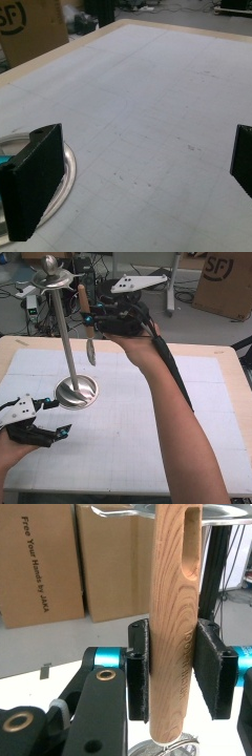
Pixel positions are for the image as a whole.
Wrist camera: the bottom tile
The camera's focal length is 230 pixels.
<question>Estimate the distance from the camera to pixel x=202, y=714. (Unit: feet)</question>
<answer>Pixel x=202, y=714 sits about 1.5 feet away.</answer>
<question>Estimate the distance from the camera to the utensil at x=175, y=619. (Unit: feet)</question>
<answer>The utensil at x=175, y=619 sits about 0.3 feet away.</answer>
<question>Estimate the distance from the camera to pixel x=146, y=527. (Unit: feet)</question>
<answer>Pixel x=146, y=527 sits about 5.6 feet away.</answer>
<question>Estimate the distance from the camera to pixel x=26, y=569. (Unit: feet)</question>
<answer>Pixel x=26, y=569 sits about 5.5 feet away.</answer>
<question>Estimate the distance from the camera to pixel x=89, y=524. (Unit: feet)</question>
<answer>Pixel x=89, y=524 sits about 5.2 feet away.</answer>
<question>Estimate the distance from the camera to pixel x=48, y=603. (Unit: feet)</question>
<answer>Pixel x=48, y=603 sits about 6.1 feet away.</answer>
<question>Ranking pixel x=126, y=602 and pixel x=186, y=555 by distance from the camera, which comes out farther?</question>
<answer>Pixel x=126, y=602, I'd say.</answer>
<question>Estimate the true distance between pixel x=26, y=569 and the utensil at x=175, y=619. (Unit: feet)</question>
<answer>5.9 feet</answer>
